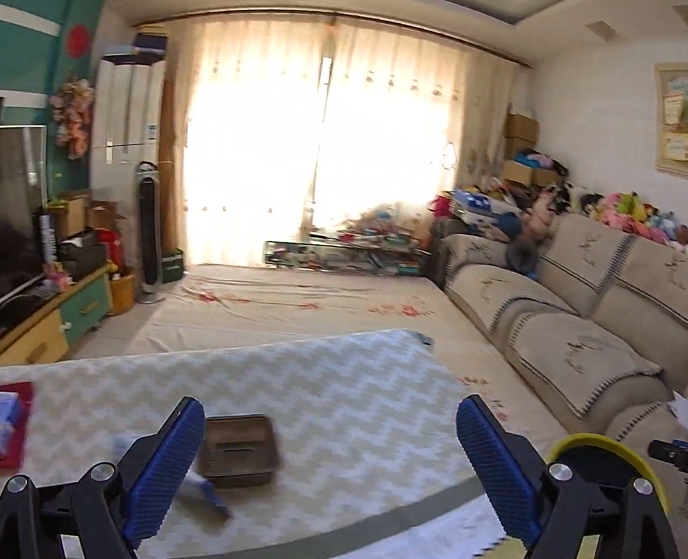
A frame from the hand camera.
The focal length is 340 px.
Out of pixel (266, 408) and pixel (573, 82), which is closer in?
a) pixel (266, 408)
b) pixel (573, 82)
a
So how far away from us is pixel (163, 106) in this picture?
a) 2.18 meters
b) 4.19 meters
a
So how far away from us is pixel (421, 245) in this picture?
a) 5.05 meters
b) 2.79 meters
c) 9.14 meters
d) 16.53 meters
b
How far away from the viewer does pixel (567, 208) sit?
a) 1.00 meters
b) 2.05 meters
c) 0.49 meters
b
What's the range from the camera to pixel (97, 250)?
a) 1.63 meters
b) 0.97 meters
a
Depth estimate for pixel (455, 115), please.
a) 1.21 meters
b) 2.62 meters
b
